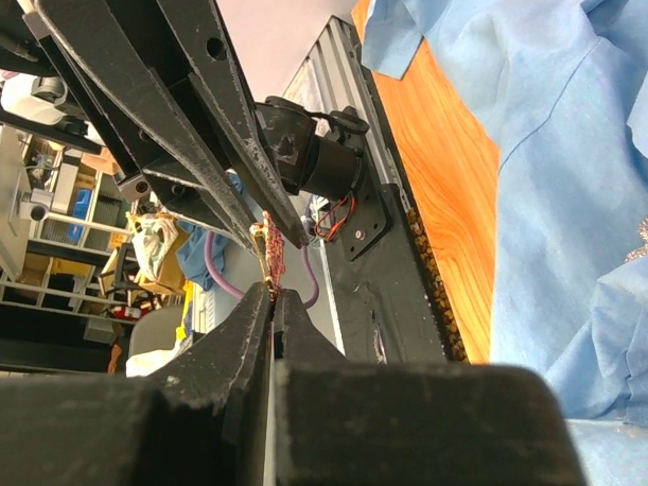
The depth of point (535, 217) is 26.4 cm.
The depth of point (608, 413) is 20.4 cm.
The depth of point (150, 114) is 16.1 cm.
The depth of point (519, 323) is 25.7 cm.
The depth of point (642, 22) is 25.0 cm.
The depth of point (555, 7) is 28.2 cm.
